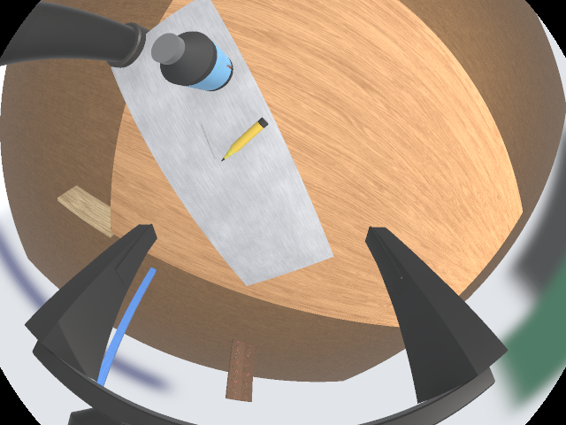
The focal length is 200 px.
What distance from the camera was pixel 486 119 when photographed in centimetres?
26.4

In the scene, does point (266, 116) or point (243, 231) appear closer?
point (266, 116)

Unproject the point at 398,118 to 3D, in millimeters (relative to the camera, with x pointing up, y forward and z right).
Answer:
(166, 287, 204)

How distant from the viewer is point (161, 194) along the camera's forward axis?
343 mm

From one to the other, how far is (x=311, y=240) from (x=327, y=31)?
15.25 inches

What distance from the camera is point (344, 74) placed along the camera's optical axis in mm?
255

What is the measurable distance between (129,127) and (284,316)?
2239 millimetres

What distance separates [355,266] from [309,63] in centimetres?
43.2

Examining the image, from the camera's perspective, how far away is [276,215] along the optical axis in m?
0.373

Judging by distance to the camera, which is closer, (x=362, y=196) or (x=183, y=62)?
(x=183, y=62)

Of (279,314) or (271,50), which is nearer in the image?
(271,50)

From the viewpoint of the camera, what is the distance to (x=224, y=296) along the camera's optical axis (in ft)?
6.074

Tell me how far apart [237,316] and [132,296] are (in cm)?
145.1

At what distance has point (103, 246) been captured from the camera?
1.542 meters

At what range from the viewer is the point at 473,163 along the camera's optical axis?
32.2cm

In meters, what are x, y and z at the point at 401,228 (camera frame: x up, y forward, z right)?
(-0.037, 0.401, 0.268)

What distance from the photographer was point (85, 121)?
942 millimetres
